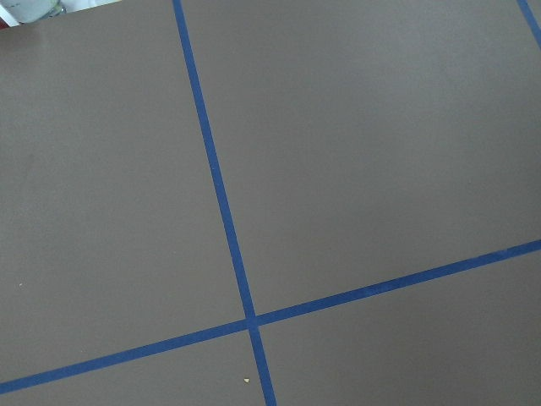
If you measured from the camera, would the spot at pixel [109, 77] or the spot at pixel [31, 337] be closer? Answer in JSON.
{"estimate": "spot at pixel [31, 337]"}
From the viewpoint of this shot, is the spot at pixel [532, 328] under 20 centimetres away? Answer in JSON.
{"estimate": false}
Tell me if the spot at pixel [308, 74] is nearer to the camera than 20 centimetres. Answer in JSON.
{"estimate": false}
Quick one: depth of the spot at pixel [474, 96] (centimetres)? Answer in JSON.
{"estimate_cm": 44.0}
What is the Euclidean distance between the spot at pixel [230, 222] and the spot at pixel [31, 337] (centimetres)? Answer in JSON.
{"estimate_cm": 22.7}
What is the depth value of the spot at pixel [230, 222] (centimetres)? Answer in JSON.
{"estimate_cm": 41.3}
What's the range from the camera to the spot at pixel [303, 18] (centimetres)? Answer in JSON.
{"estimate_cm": 46.6}
